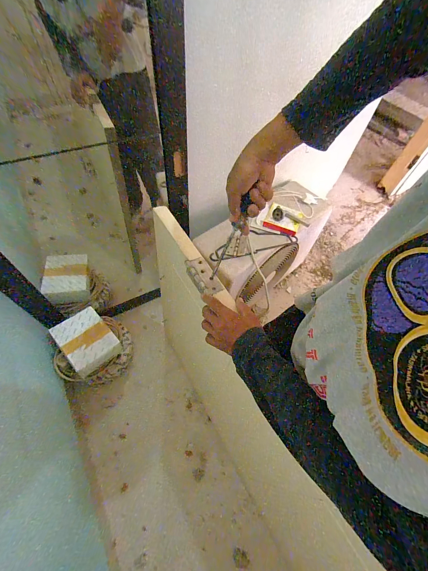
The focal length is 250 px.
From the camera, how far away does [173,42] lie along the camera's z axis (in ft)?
1.768

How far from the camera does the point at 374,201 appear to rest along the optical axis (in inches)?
74.27

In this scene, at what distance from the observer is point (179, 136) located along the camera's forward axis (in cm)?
76.6

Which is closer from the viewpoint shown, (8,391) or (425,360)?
(425,360)

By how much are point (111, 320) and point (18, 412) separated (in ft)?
1.514

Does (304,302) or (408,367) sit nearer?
(408,367)

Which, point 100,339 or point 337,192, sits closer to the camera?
point 100,339

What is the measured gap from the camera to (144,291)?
1.456 meters

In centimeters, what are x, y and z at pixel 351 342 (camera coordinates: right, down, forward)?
(15.7, 6.5, 28.7)

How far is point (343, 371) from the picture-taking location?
11.25 inches

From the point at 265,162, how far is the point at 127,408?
111.9 centimetres

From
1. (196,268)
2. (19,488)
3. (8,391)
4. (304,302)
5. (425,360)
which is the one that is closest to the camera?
(425,360)

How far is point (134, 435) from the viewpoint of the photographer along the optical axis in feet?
3.479

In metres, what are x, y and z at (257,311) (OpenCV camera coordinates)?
(0.232, 0.140, 1.328)

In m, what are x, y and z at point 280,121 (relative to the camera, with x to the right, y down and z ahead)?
(0.105, -0.257, 0.394)

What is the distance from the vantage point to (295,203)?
3.541 ft

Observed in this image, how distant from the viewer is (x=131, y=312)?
50.46 inches

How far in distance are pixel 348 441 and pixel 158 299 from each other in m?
1.242

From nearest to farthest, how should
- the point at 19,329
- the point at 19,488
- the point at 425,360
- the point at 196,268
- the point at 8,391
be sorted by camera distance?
the point at 425,360 < the point at 196,268 < the point at 19,488 < the point at 8,391 < the point at 19,329

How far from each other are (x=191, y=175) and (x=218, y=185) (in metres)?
0.103

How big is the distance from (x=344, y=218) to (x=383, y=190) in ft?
1.632

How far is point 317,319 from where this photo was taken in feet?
1.089

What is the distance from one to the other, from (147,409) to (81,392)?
0.959ft
